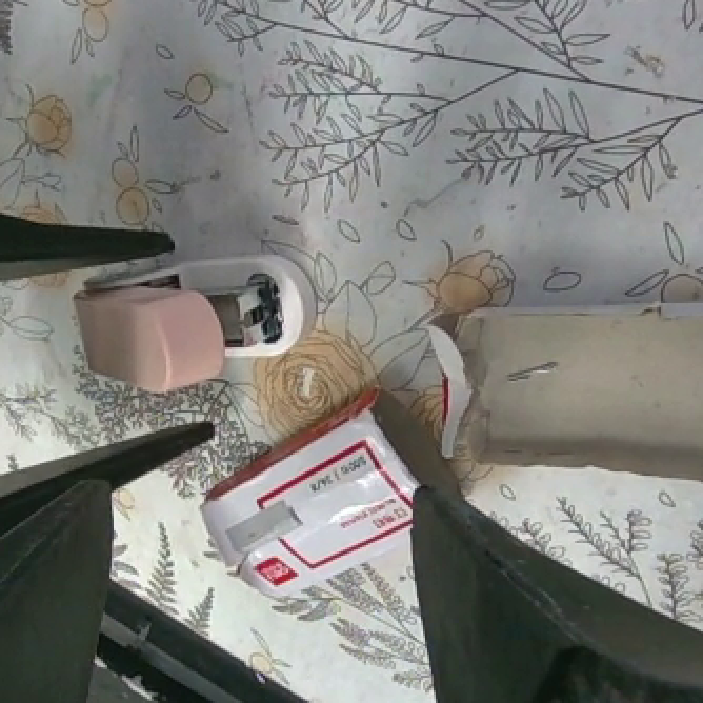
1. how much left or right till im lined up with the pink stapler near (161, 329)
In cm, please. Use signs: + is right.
-2.4
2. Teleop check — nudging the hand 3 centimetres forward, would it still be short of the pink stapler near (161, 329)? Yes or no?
yes
